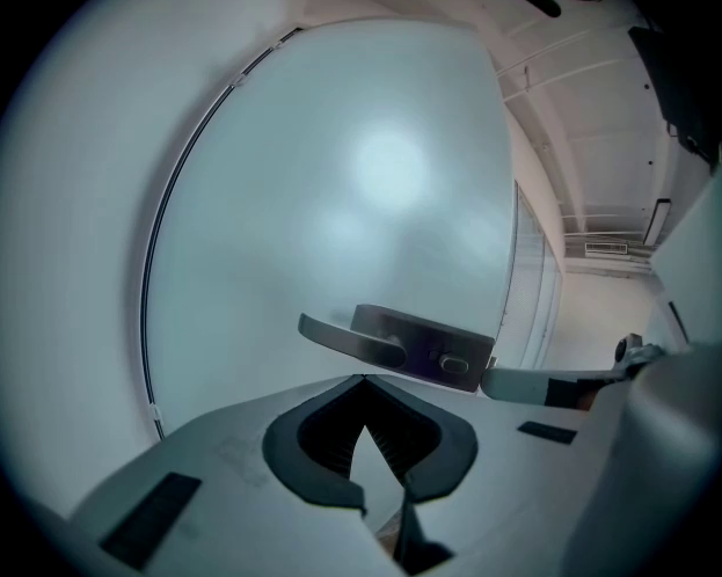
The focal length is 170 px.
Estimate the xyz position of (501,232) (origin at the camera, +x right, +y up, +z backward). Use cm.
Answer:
(102.4, 41.3, -104.6)

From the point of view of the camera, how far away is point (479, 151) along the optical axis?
90.4 centimetres

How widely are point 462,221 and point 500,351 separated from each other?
1171 millimetres

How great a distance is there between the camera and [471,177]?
87.0 centimetres

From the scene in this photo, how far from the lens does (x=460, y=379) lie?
0.167 m

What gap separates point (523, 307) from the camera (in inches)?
53.07

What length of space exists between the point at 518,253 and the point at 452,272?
3.252 ft

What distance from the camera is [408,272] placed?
2.402ft

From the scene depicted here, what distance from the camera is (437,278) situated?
2.666 ft

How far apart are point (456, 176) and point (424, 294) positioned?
27.51 inches

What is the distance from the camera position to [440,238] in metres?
0.793

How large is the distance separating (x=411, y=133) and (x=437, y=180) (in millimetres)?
261

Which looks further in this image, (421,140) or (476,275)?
(476,275)

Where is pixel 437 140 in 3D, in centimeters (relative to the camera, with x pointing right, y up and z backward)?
(41.9, 81.3, -74.5)

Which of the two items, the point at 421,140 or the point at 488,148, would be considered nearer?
the point at 421,140

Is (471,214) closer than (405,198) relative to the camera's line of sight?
No

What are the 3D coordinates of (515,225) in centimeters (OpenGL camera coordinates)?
(129.8, 53.6, -114.5)

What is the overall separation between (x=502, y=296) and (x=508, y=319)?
0.279 m

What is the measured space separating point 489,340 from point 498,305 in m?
1.295

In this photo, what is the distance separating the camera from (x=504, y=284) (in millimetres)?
1122

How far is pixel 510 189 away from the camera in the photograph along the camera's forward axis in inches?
43.41
